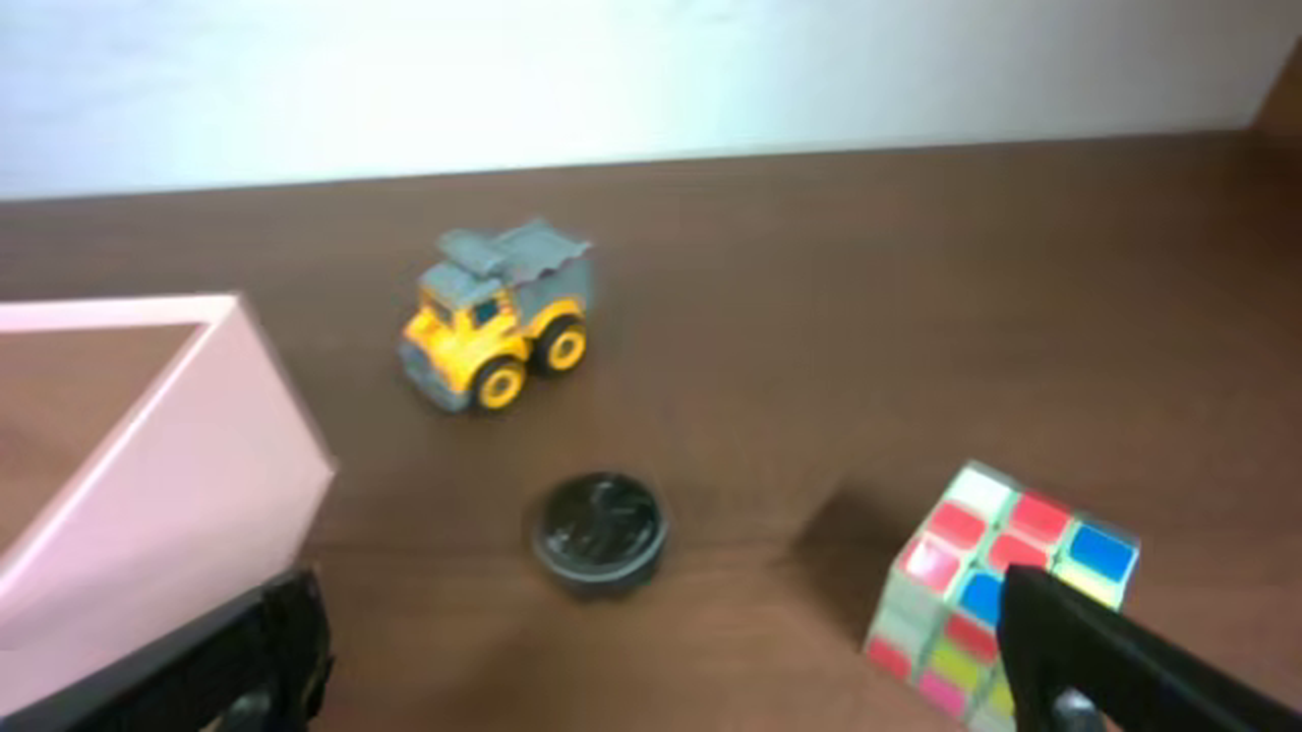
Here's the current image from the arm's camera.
1. Estimate where the yellow dump truck is relative to the camera in 3D, returning x, y, z in centimetres with axes x right, y up, z backward.
(-7.2, 2.4, -32.8)
